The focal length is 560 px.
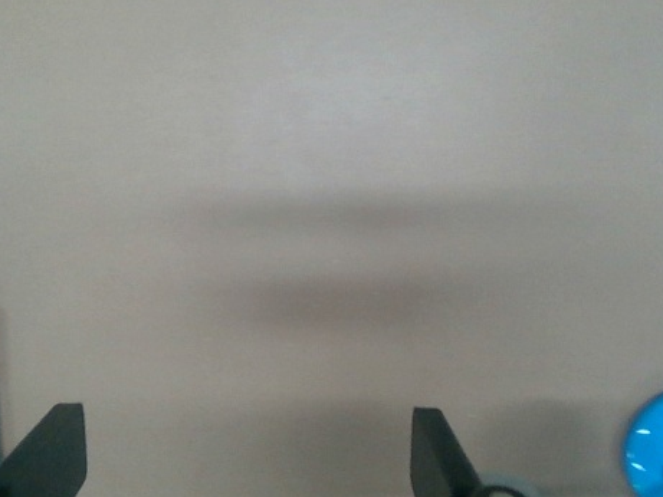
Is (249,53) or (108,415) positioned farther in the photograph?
(108,415)

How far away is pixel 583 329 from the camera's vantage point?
54.1 cm

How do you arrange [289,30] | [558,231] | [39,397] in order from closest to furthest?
[289,30] < [558,231] < [39,397]

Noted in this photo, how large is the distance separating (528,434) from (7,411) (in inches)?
20.70

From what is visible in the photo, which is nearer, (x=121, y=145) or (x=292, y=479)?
(x=121, y=145)

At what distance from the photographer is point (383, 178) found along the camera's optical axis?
20.31 inches

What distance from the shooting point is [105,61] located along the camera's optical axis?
1.630 ft

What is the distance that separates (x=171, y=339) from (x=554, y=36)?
453 millimetres

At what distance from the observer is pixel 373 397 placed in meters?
0.56

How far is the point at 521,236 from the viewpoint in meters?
0.53

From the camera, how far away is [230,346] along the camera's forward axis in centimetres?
54.7

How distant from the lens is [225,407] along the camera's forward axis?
55.8 centimetres

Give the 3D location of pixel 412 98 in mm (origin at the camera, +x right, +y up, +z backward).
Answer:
(72, 136, -502)

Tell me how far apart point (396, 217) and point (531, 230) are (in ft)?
0.41

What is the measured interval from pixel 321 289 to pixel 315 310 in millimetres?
22

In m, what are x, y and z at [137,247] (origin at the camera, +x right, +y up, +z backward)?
(-0.189, 0.001, -0.530)

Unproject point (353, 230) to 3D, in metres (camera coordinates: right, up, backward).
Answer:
(0.019, 0.017, -0.525)

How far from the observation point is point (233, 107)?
0.50 metres

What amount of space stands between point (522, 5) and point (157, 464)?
0.56 m

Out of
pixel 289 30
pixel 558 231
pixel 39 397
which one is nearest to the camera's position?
pixel 289 30

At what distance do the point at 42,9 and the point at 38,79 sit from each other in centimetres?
6.5

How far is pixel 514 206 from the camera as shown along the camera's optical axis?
20.47 inches
